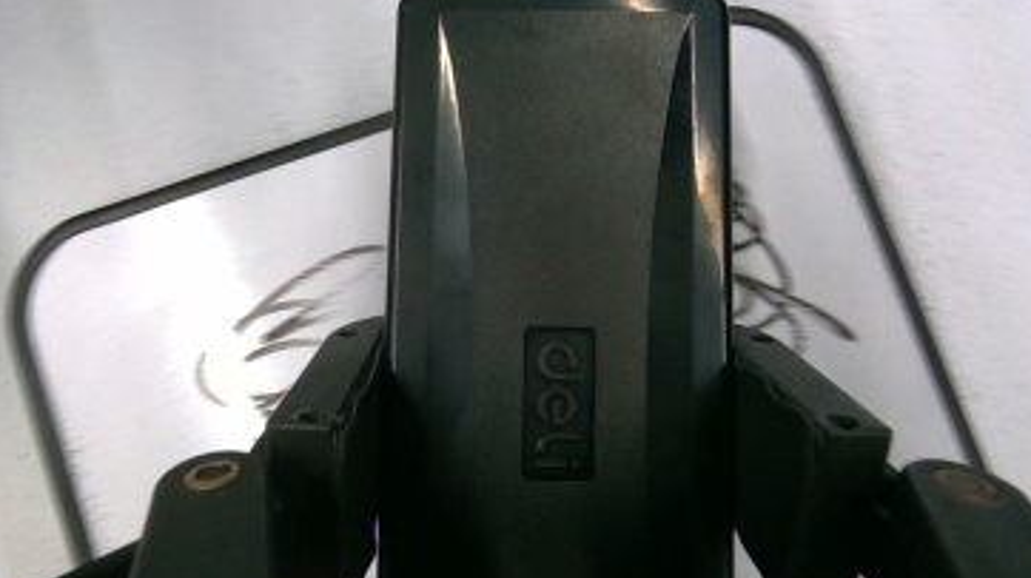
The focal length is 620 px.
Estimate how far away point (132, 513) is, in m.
0.111
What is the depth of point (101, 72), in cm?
11.9
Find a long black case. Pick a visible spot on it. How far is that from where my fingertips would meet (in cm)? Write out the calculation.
Where the fingertips would meet: pixel (531, 363), depth ≈ 11.2 cm
Long black case: pixel (556, 499), depth ≈ 7.6 cm
Ahead = object depth - fingertip depth = 7.6 - 11.2 = -3.6 cm
Right of the fingertips ≈ 0.0 cm
Down from the fingertips ≈ 1.4 cm
Distance = √(ahead² + right² + down²) = √((-3.6)² + 0.0² + 1.4²) = 3.9 cm
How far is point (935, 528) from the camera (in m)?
0.053
